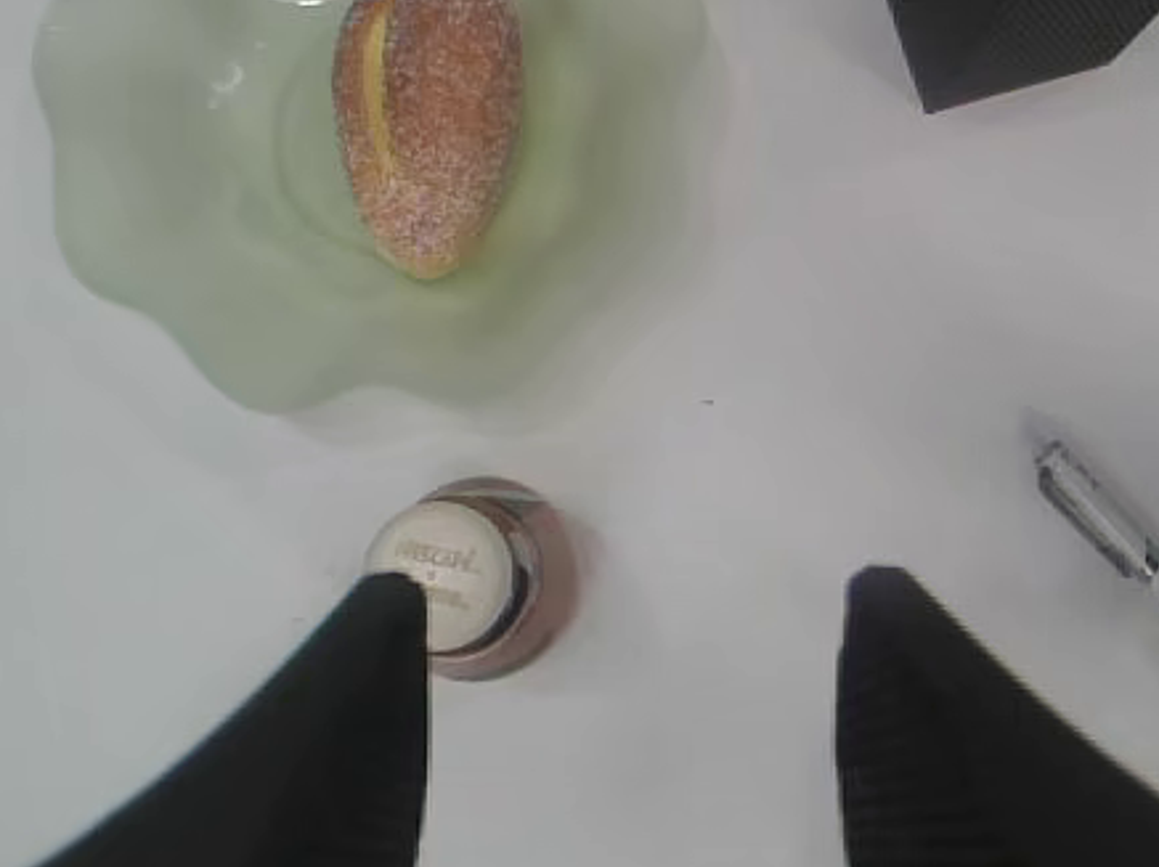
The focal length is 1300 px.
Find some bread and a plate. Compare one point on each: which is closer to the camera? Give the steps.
Bread: pixel (428, 78), depth ≈ 41.3 cm
Plate: pixel (186, 43), depth ≈ 46.4 cm
Compare the depths: 41.3 < 46.4
Closer: bread
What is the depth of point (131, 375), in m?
0.47
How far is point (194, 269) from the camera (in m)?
0.44
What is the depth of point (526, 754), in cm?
43.7
